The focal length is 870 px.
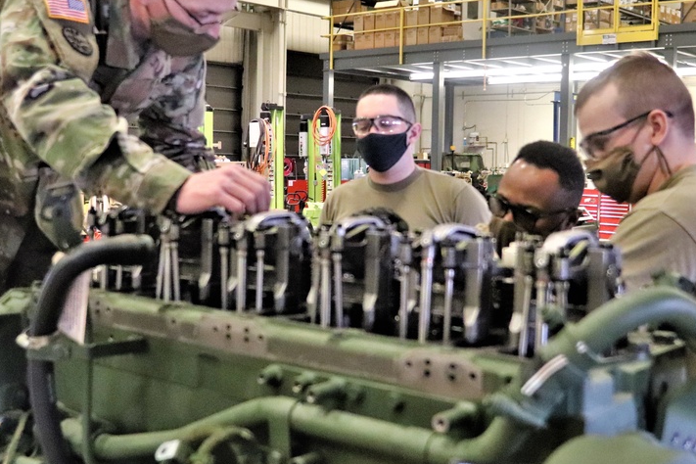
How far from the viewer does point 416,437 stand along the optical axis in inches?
48.8

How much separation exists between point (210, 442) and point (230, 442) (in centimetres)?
3

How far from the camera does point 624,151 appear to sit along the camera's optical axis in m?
2.07

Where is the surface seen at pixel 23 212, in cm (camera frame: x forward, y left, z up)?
(231, 87, 5)

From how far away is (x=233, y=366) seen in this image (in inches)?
62.4

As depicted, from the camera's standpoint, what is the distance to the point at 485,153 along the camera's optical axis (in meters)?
19.4

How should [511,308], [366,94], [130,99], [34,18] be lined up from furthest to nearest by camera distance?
1. [366,94]
2. [130,99]
3. [34,18]
4. [511,308]

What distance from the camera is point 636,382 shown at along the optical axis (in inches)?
45.6

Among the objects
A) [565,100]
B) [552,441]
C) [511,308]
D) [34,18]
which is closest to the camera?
[552,441]

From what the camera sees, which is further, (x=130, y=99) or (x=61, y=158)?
(x=130, y=99)

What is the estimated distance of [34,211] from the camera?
7.55 feet

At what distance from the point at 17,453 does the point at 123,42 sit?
98 cm

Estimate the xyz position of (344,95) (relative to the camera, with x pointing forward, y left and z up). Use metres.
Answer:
(18.43, 0.08, 2.91)

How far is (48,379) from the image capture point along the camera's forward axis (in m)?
1.68

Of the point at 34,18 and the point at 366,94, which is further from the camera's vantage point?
the point at 366,94

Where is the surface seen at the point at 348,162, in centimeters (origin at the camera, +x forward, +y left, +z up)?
(1374, -1, 111)

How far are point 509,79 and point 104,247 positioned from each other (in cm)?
1540

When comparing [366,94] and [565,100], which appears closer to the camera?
[366,94]

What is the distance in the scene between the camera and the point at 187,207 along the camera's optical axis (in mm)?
1664

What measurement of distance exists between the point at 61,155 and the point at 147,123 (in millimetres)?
746

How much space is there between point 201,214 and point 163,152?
0.64 meters

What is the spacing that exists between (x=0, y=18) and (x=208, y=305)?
84 cm

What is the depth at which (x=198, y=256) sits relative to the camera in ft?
5.95
